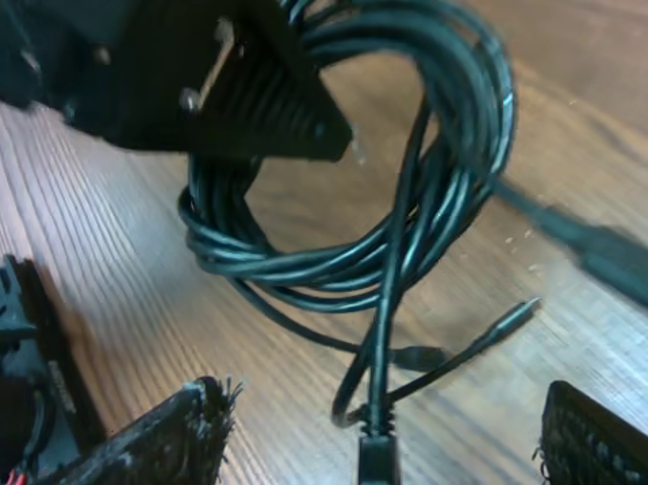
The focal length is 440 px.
<question>Is the coil at (367, 257) still farther away than 2 cm along the line the tool tip is pointing? Reply YES or NO.</question>
<answer>YES.</answer>
